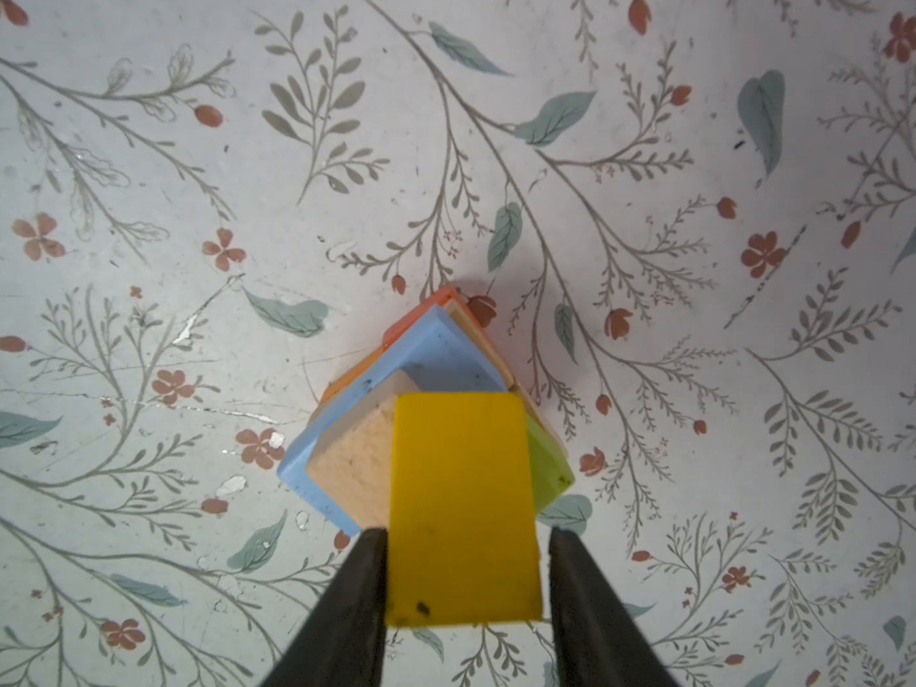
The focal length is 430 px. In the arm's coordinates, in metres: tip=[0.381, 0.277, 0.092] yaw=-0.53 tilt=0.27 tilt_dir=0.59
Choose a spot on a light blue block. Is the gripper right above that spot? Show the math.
Light blue block: pixel (441, 359)
Spot straight below the gripper: (464, 557)
Error right in the picture ~ -0.003 m
Error up in the picture ~ 0.033 m
Picture right, in the arm's axes = (cos(yaw), sin(yaw)) = (cos(-0.53), sin(-0.53)) = (0.863, -0.506)
Picture up, in the arm's axes = (-sin(yaw), cos(yaw)) = (0.506, 0.863)
Move = error right * picture right + error up * picture up = -0.003 * (0.863, -0.506) + 0.033 * (0.506, 0.863) = (0.014, 0.030) m
Target = tip + move = (0.381, 0.277) + (0.014, 0.030) = (0.395, 0.307) m
Length of the move = sqrt(0.014**2 + 0.030**2) = 0.033 m
Lined up (within 0.02 m)? 0.033 >= 0.02, so no
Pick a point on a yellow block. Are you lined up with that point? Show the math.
Yellow block: pixel (463, 546)
Spot straight below the gripper: (464, 557)
Error right in the picture ~ -0.002 m
Error up in the picture ~ 0.011 m
Picture right, in the arm's axes = (cos(yaw), sin(yaw)) = (cos(-0.53), sin(-0.53)) = (0.863, -0.506)
Picture up, in the arm's axes = (-sin(yaw), cos(yaw)) = (0.506, 0.863)
Move = error right * picture right + error up * picture up = -0.002 * (0.863, -0.506) + 0.011 * (0.506, 0.863) = (0.004, 0.011) m
Target = tip + move = (0.381, 0.277) + (0.004, 0.011) = (0.385, 0.288) m
Length of the move = sqrt(0.004**2 + 0.011**2) = 0.012 m
Lined up (within 0.02 m)? 0.012 < 0.02, so yes
